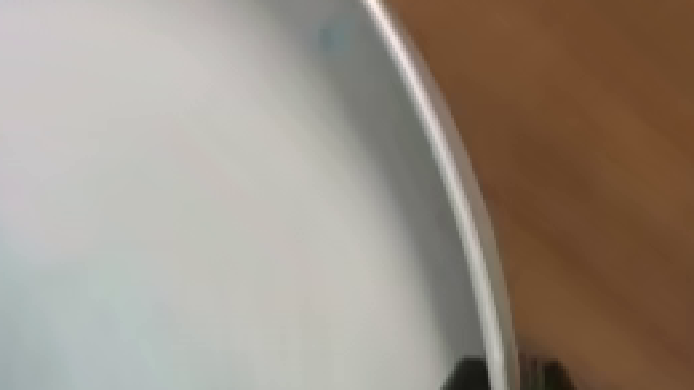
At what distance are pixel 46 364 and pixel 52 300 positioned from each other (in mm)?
10

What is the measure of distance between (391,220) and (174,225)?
3.7 cm

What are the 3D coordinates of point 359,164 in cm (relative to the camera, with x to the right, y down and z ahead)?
(0.2, -0.4, 12.1)

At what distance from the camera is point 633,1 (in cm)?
44.5

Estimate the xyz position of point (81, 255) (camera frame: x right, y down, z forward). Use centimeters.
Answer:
(-4.1, 0.9, 15.1)

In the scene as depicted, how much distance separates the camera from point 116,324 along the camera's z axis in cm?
14.8

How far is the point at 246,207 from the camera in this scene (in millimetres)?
132

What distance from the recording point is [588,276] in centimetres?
39.4

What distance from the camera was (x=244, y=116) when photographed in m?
0.130

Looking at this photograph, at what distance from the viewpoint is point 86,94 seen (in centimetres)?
14.6

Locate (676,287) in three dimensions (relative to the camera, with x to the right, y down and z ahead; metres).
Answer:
(0.161, 0.046, 0.412)

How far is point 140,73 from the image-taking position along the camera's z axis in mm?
140

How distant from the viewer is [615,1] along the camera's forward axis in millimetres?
440

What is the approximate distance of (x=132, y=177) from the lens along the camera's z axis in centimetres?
14.3
